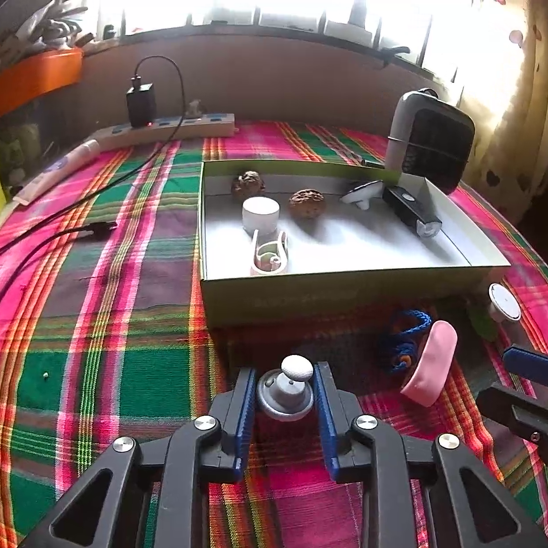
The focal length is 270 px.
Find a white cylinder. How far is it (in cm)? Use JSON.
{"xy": [260, 215], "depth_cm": 18.4}
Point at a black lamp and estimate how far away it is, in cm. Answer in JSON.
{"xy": [412, 210], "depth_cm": 22.3}
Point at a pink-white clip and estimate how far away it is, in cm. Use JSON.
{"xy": [268, 257], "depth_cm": 16.0}
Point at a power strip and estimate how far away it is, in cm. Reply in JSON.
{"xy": [213, 128], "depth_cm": 34.4}
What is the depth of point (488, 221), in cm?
31.4
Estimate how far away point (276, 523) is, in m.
0.085
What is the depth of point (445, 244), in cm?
23.3
